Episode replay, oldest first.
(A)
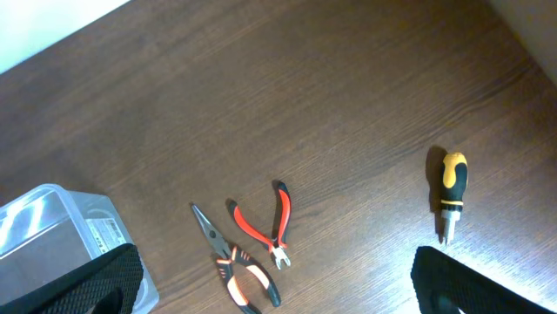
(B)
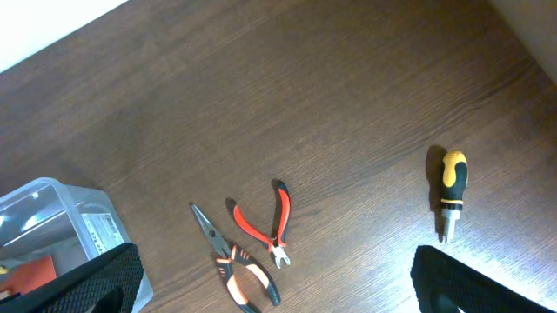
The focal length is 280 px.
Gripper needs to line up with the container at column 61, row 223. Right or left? Left.
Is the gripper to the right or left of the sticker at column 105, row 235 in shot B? Right.
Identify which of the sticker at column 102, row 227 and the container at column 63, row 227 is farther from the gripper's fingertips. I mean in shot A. The container.
